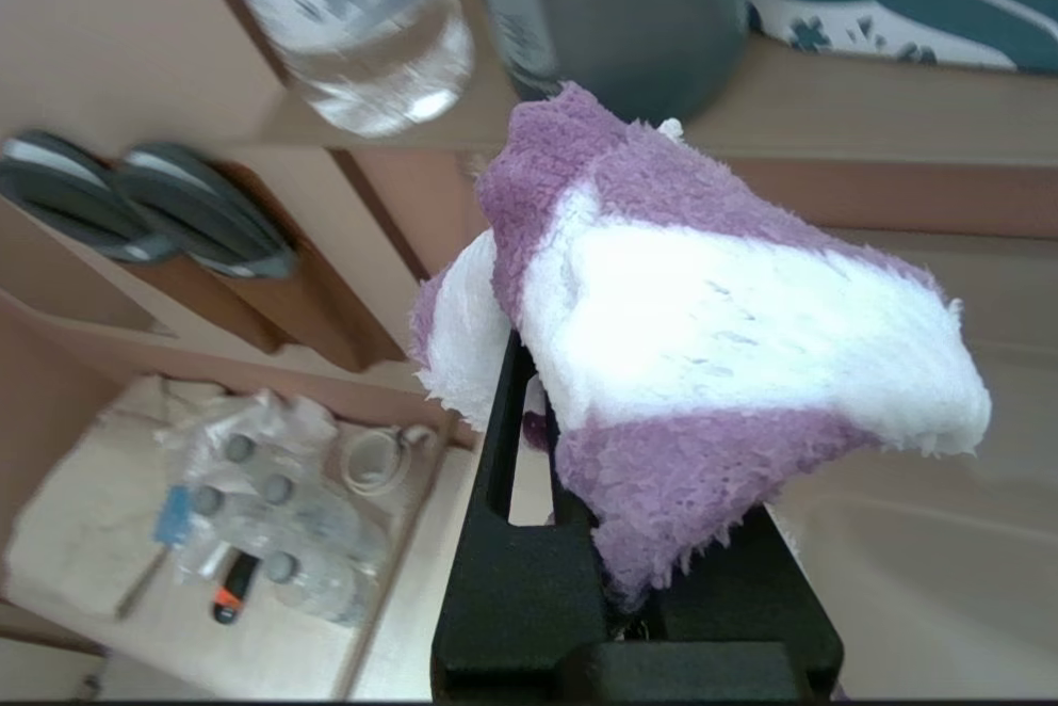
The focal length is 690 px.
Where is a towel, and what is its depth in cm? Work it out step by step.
Position in the image: (83, 552)
Edge pixels: (62, 601), (155, 376)
Size in pixels = √((155 - 62)² + (601 - 376)²) = 243 px
Physical size ≈ 33.0 cm
Depth = focal length × physical size / size in pixels = 690 × 33.0 / 243 = 93.7 cm
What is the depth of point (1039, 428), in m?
0.386
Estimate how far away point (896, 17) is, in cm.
19.1
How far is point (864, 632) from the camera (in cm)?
41.4
